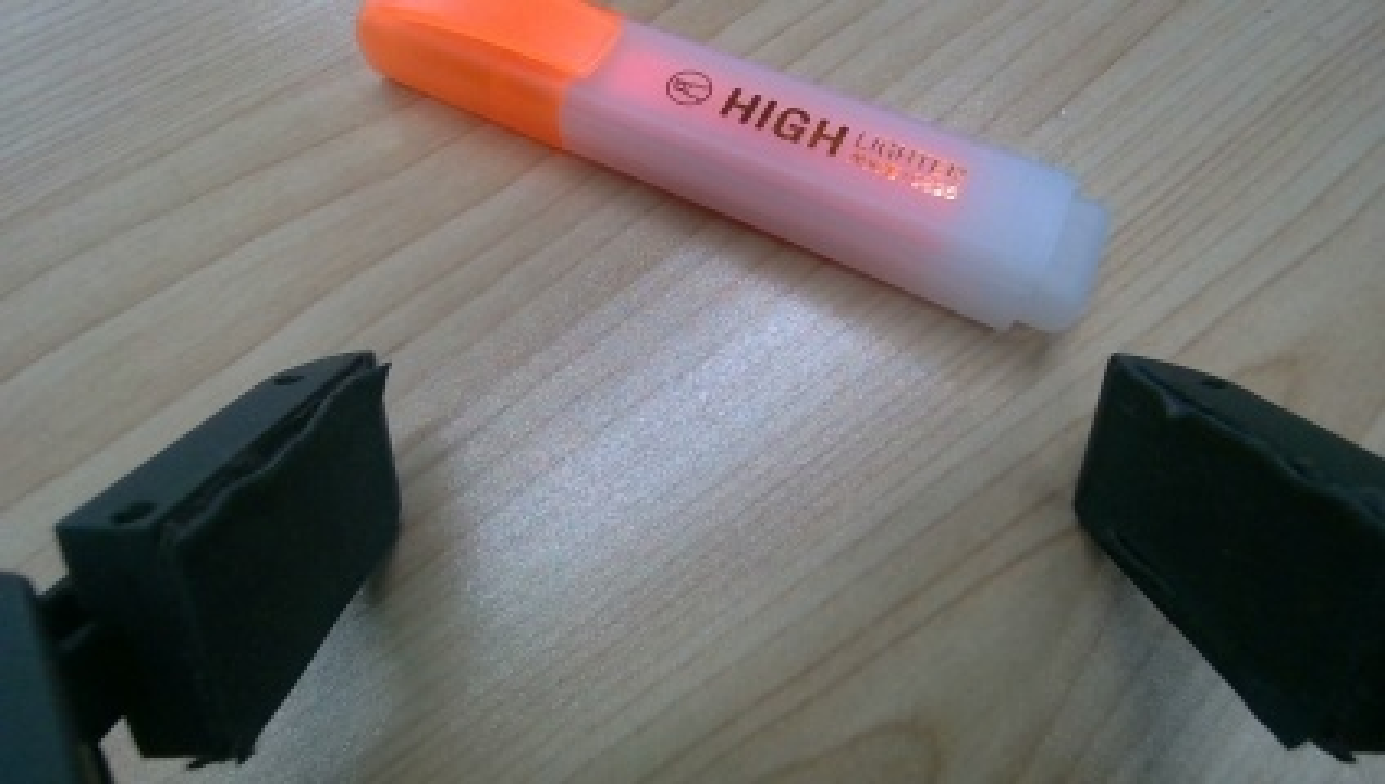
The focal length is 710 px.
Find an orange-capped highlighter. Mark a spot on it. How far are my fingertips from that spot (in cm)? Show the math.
Where the fingertips would meet: pixel (756, 432), depth ≈ 11.2 cm
Orange-capped highlighter: pixel (736, 151), depth ≈ 10.3 cm
Forward = object depth - fingertip depth = 10.3 - 11.2 = -0.9 cm
Right of the fingertips ≈ -0.4 cm
Down from the fingertips ≈ -4.2 cm
Distance = √(forward² + right² + down²) = √((-0.9)² + (-0.4)² + (-4.2)²) = 4.3 cm
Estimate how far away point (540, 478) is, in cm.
9.7
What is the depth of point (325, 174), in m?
0.117
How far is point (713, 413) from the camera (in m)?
0.101
